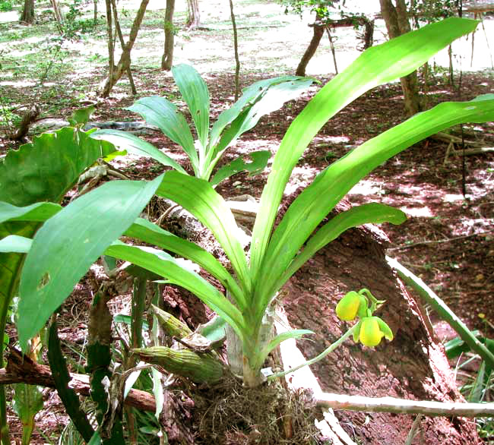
### Tell me whether the flower stem is closer to the camera than the plant growing on log at x=199, y=114.
A) No B) Yes
B

### How do the long strap-shaped leaf at x=340, y=97 and point x=327, y=282 compare, which is closer to the camera?
A) the long strap-shaped leaf at x=340, y=97 B) point x=327, y=282
A

### What's the depth of point x=9, y=289 in this frame?
A) 475.6 cm B) 116.0 cm C) 57.3 cm D) 234.9 cm
B

### Of the two, point x=492, y=329 and point x=357, y=66, which one is farther back?
A) point x=492, y=329 B) point x=357, y=66
A

### Estimate how far the long strap-shaped leaf at x=340, y=97 lies from the plant growing on log at x=199, y=114 in the physical scene.
A) 83.9 cm B) 20.9 cm C) 41.9 cm D) 10.4 cm
C

